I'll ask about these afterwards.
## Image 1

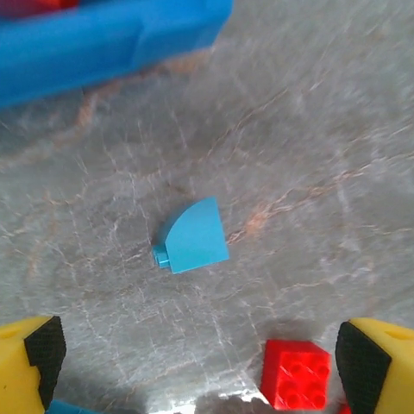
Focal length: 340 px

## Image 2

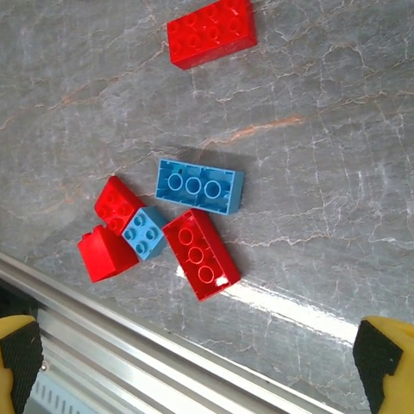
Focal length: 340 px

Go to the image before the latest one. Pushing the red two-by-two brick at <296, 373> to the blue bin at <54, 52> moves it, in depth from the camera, closer
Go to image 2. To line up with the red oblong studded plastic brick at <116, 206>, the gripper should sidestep left.
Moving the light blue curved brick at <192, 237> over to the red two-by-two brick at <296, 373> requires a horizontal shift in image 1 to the right.
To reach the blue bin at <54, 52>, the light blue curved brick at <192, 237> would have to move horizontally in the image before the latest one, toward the left.
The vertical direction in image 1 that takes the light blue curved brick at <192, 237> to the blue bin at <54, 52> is up.
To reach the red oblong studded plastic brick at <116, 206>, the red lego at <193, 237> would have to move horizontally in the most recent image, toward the left.
